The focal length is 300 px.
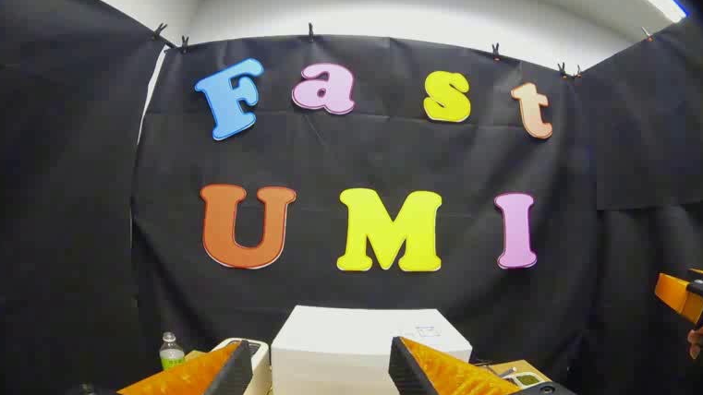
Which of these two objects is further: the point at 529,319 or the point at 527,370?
the point at 529,319

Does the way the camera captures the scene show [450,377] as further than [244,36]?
No

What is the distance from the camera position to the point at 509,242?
897 mm

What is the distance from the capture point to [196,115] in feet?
3.017

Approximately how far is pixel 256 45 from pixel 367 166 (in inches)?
27.71

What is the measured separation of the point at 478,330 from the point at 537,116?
945mm

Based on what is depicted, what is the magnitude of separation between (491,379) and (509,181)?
1014mm

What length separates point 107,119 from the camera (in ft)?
2.266

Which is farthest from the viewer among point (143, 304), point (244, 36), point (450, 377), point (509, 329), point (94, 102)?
point (244, 36)

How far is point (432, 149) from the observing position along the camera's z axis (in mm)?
972

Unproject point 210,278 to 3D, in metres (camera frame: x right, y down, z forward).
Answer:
(-0.444, 0.287, 0.823)

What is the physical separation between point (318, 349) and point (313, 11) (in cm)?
137.3

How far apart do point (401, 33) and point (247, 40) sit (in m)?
0.621

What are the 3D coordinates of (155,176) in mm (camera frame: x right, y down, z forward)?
(-667, -93, 853)

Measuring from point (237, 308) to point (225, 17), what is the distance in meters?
1.379

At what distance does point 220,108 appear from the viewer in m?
0.931

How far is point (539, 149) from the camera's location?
962mm

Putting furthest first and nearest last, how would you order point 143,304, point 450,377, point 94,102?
point 143,304 → point 94,102 → point 450,377

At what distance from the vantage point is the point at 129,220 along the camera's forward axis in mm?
796

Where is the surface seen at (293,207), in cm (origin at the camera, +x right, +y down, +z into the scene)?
(-18.0, 3.3, 90.4)

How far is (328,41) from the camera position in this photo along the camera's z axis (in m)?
0.999

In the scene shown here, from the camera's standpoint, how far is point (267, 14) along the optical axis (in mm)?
1031

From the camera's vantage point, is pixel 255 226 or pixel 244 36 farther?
pixel 244 36
